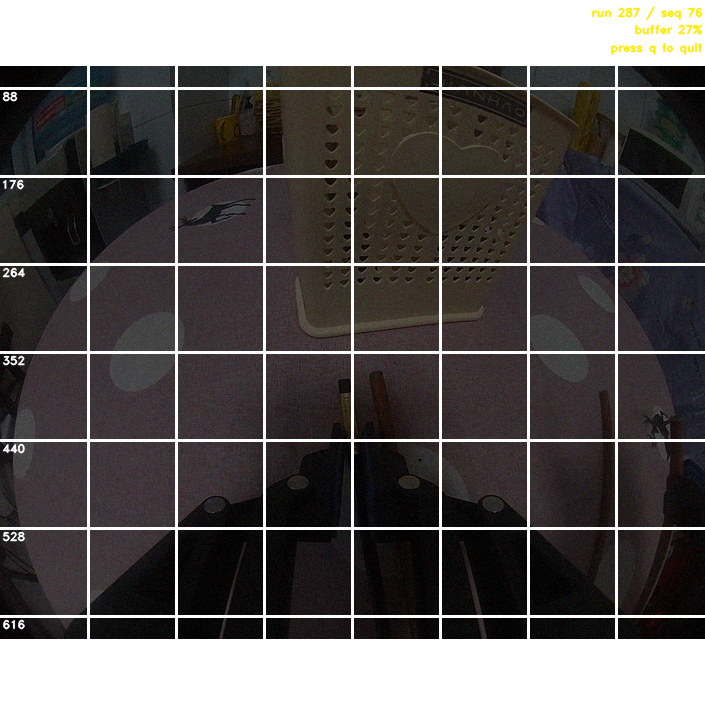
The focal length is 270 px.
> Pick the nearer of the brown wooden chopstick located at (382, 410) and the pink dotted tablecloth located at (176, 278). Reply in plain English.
The brown wooden chopstick, by the look of it.
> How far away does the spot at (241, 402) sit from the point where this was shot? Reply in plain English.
About 0.137 m.
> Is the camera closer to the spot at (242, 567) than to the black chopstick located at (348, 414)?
Yes
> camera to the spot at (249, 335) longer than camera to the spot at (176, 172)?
No
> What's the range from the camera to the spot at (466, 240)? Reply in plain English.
Somewhere near 0.122 m.
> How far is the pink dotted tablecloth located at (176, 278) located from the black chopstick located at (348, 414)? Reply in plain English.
Looks like 0.193 m.
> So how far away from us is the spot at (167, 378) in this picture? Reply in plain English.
It's 0.140 m away.
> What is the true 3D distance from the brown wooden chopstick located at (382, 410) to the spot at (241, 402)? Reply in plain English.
Close to 0.076 m.
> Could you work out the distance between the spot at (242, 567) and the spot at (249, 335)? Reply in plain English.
Somewhere around 0.140 m.
